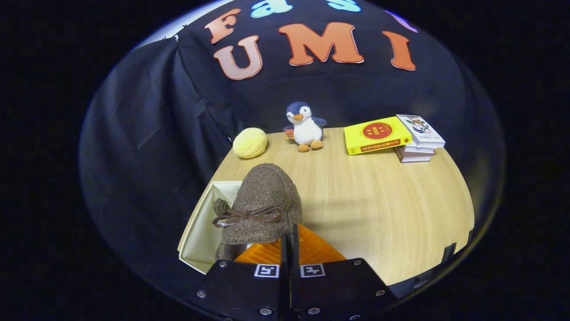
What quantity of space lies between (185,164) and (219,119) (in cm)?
43.9

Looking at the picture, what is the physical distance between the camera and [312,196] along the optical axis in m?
0.43

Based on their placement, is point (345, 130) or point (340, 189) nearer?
point (340, 189)

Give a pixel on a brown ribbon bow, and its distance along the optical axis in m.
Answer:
[249, 215], 0.127 m

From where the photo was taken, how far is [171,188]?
702 millimetres

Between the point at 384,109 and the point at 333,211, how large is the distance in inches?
25.35

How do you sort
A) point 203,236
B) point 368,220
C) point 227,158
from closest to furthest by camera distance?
point 203,236 → point 368,220 → point 227,158

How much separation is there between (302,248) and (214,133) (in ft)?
3.54

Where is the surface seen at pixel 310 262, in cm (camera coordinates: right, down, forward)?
(1.6, 7.3, 7.0)

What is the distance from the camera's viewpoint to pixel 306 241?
97mm

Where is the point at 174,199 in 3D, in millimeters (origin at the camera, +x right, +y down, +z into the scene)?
(-709, 271, 712)

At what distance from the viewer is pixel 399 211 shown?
0.982 ft

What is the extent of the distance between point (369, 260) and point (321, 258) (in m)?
0.31

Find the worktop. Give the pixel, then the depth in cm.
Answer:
[379,200], 35.1 cm

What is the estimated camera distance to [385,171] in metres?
0.42

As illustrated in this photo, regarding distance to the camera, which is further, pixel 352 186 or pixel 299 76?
pixel 299 76

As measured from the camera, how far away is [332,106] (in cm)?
69.5

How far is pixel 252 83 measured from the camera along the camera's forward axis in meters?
0.72

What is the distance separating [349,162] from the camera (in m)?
0.50
